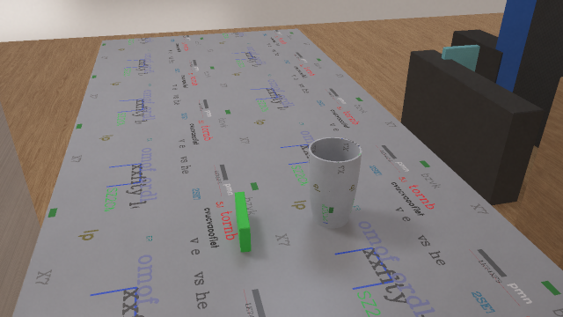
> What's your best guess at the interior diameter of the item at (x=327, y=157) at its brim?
approx. 5 centimetres
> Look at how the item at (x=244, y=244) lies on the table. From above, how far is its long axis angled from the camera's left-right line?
approx. 81 degrees
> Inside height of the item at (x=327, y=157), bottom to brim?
approx. 9 centimetres
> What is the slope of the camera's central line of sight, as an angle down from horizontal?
approx. 30 degrees
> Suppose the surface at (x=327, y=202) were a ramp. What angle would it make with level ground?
approx. 84 degrees
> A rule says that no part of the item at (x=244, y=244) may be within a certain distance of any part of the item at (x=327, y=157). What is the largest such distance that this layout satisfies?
approx. 7 centimetres
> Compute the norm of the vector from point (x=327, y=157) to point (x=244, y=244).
approx. 14 centimetres
